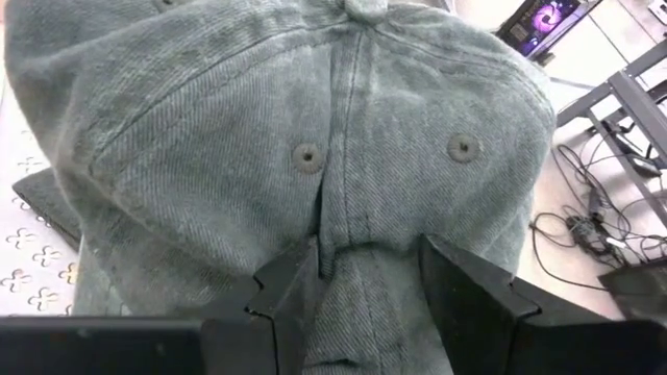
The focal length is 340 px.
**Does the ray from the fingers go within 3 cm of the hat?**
No

